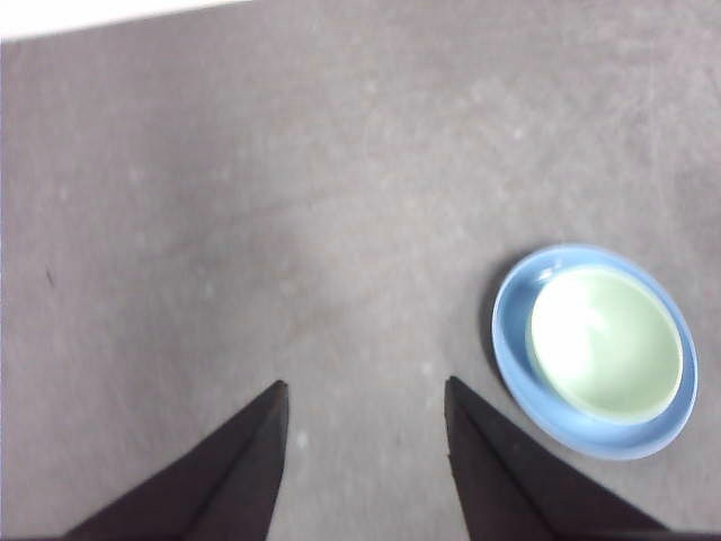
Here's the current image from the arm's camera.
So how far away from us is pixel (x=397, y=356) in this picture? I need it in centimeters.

Around 46.4 cm

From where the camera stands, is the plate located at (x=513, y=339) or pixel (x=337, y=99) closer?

The plate located at (x=513, y=339)

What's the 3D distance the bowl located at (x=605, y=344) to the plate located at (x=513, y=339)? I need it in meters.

Around 0.095 m

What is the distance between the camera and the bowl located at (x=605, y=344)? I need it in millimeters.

Around 503 mm

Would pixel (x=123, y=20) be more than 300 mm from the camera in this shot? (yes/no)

Yes

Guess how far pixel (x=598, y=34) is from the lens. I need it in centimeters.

Around 70.5 cm

